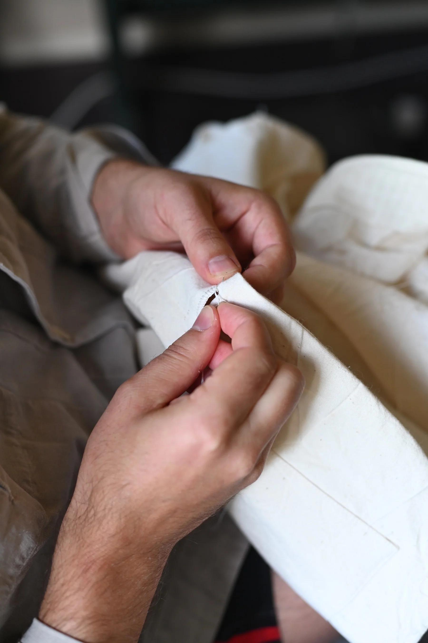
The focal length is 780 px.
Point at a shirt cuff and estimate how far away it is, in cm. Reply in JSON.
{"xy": [85, 176], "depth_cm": 48.5}
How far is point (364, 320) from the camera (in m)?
0.405
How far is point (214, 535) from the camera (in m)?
0.427
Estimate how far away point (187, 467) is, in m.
0.325
